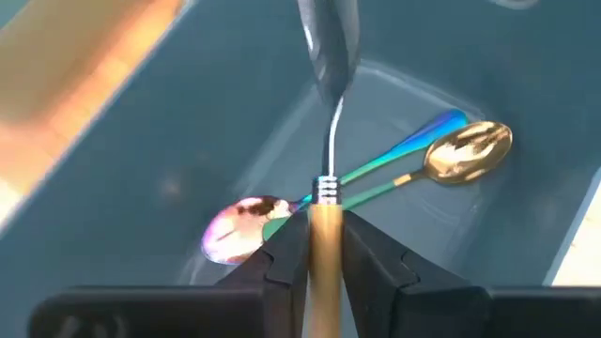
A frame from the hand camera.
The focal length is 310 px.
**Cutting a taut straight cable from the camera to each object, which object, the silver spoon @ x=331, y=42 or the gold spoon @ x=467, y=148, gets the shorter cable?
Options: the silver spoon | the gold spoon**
the silver spoon

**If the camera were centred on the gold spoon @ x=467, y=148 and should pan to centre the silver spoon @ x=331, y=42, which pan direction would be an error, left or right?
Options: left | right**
right

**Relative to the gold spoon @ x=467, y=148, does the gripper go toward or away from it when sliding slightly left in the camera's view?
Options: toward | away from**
away from

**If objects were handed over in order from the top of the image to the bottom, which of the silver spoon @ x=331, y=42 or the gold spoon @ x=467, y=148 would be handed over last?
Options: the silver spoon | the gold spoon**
the gold spoon

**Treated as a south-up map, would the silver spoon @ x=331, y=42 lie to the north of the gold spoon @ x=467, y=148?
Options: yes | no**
no

